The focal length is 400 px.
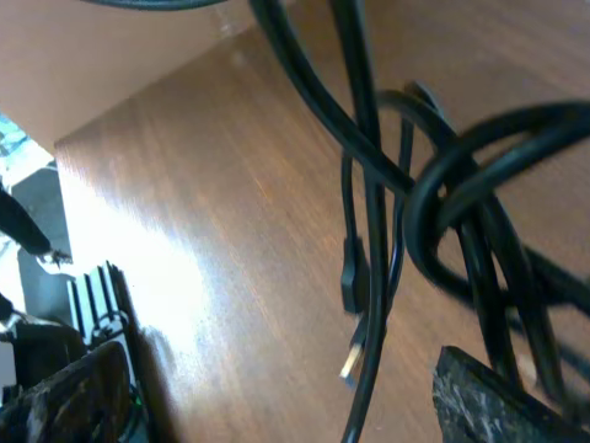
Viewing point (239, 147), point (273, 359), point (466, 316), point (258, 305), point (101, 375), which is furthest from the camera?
point (239, 147)

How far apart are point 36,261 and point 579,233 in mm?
2007

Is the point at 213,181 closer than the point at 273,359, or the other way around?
the point at 273,359

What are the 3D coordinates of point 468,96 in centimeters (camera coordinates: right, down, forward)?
(22.7, -16.3, 52.6)

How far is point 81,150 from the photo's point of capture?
690 mm

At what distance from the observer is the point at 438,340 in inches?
14.77

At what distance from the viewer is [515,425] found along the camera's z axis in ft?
0.211

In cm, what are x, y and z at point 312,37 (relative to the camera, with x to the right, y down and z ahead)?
(3.0, -31.6, 68.6)

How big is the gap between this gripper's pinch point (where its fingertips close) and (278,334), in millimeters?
334

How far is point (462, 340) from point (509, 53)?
40.8cm

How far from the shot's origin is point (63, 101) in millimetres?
685

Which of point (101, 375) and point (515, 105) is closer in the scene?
point (101, 375)

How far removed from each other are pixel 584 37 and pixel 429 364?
1.578 feet

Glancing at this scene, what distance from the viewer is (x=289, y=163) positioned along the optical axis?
544mm

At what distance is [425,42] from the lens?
1.990 feet

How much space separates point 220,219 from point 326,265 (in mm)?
160

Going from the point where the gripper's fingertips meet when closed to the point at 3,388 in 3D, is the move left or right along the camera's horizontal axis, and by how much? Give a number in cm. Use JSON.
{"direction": "left", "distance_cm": 19.3}

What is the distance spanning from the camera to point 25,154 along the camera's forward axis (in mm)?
2143

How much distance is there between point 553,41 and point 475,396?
62.3cm

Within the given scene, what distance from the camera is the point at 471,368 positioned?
80mm

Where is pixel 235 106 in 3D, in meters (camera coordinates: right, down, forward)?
(-0.097, -0.185, 0.641)

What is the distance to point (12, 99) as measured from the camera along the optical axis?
0.646 meters

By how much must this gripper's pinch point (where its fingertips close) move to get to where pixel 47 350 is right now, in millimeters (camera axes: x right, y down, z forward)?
(-189, 65, 206)

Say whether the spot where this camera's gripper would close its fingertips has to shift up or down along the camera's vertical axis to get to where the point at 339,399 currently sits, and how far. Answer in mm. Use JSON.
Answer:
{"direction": "down", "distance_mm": 129}

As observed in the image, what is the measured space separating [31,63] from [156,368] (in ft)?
1.747

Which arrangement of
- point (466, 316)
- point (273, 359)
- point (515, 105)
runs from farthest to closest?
point (515, 105) > point (273, 359) > point (466, 316)

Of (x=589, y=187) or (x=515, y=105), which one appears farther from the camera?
(x=515, y=105)
